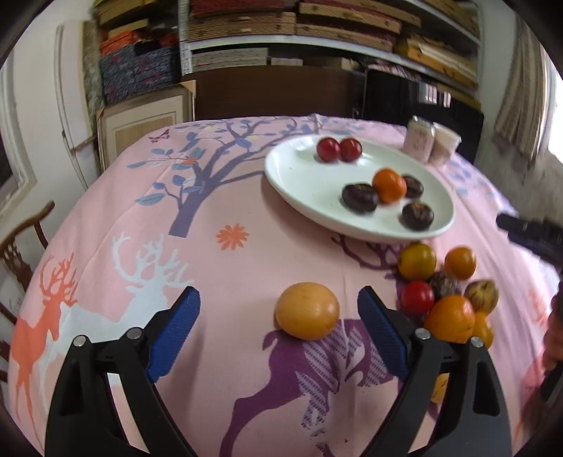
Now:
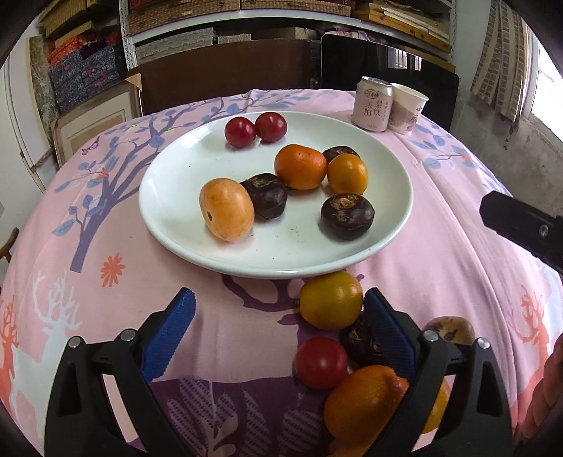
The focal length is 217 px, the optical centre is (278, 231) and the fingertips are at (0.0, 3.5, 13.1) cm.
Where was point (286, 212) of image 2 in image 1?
[376, 210]
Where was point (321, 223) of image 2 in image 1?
[401, 219]
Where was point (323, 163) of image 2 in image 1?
[404, 184]
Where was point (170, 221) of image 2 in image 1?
[299, 203]
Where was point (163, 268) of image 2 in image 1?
[290, 239]
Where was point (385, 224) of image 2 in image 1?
[439, 223]
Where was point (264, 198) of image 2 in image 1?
[365, 197]
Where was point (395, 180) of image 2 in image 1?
[442, 200]
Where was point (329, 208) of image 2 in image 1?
[409, 208]
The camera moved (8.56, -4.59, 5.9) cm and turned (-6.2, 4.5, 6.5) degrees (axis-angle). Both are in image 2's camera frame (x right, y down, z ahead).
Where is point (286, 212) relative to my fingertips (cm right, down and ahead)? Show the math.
In image 1: (376, 210)
Lens distortion: too large to triangulate
Estimated depth ≈ 18.0 cm
Right of the camera = (x - centre x) × depth / focal length = (286 - 278) × 18.0 / 217 = 0.7 cm
Down from the camera = (y - centre y) × depth / focal length = (212 - 231) × 18.0 / 217 = -1.6 cm
Offset = (right, down, depth) - fingertips = (0.7, -1.6, 18.0) - (0.0, 3.5, 13.1) = (0.7, -5.1, 4.9) cm
Between the fingers? no
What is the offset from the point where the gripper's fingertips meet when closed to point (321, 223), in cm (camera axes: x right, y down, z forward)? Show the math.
In image 1: (401, 219)
Lens distortion: too large to triangulate
Estimated depth ≈ 17.2 cm
Right of the camera = (x - centre x) × depth / focal length = (321 - 278) × 17.2 / 217 = 3.4 cm
Down from the camera = (y - centre y) × depth / focal length = (223 - 231) × 17.2 / 217 = -0.6 cm
Offset = (right, down, depth) - fingertips = (3.4, -0.6, 17.2) - (0.0, 3.5, 13.1) = (3.4, -4.1, 4.1) cm
Between the fingers? no
